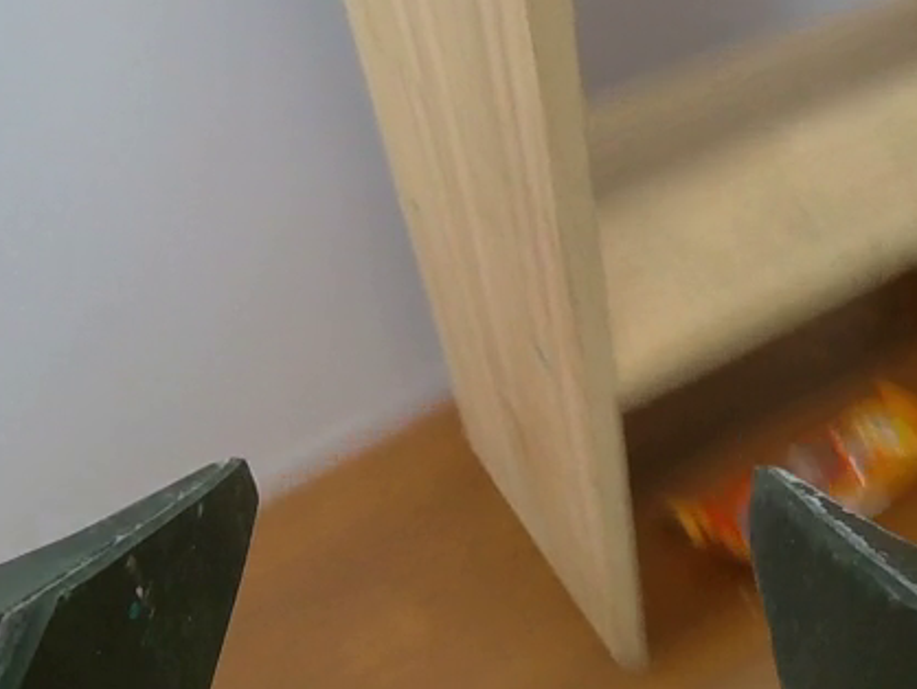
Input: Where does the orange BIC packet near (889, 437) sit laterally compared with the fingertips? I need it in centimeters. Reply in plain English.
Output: About 22.0 cm to the right, I think.
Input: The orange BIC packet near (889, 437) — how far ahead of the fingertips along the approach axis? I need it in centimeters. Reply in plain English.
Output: 22.2 cm in the pointing direction.
